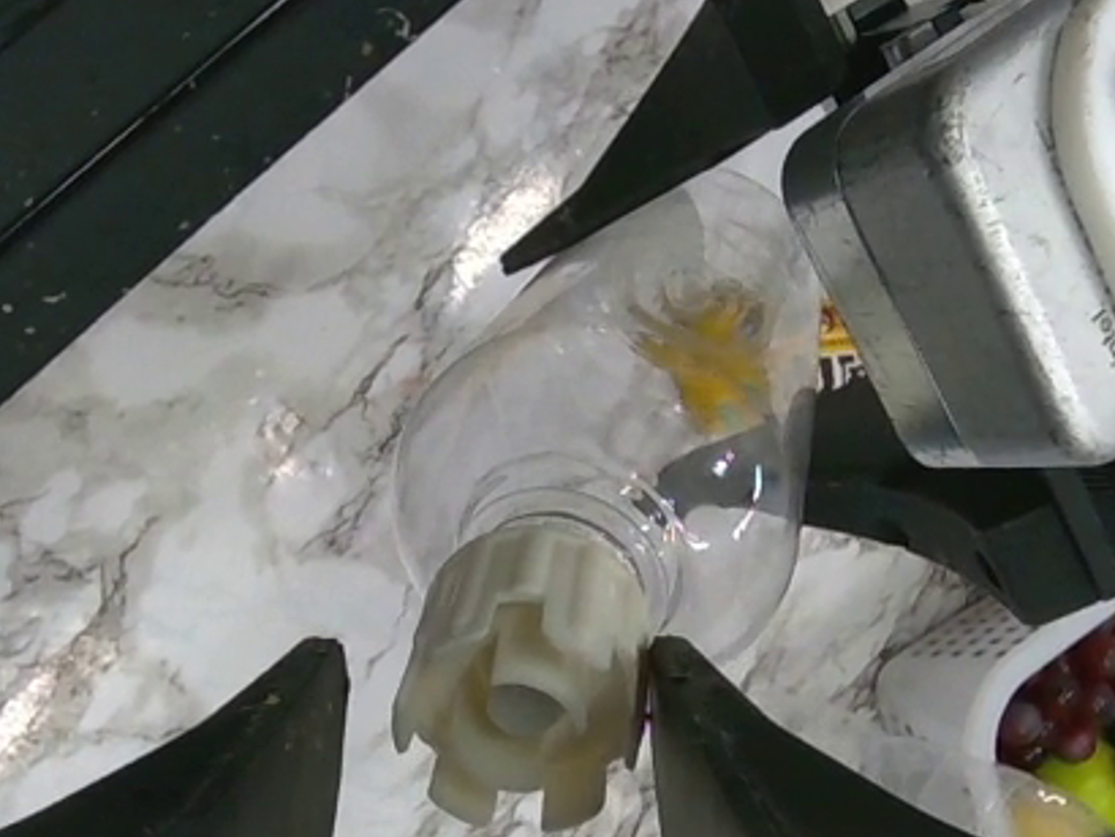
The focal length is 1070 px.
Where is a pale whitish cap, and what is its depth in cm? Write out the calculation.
Pixel: (520, 680)
Edges: (487, 822), (570, 532)
Size in pixels = √((570 − 487)² + (822 − 532)²) = 302 px
Physical size ≈ 3.9 cm
Distance = focal length × physical size ÷ size in pixels = 1070 × 3.9 ÷ 302 = 13.8 cm
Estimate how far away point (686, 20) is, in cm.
43.6
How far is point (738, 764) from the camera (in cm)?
9.7
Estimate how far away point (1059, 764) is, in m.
0.49
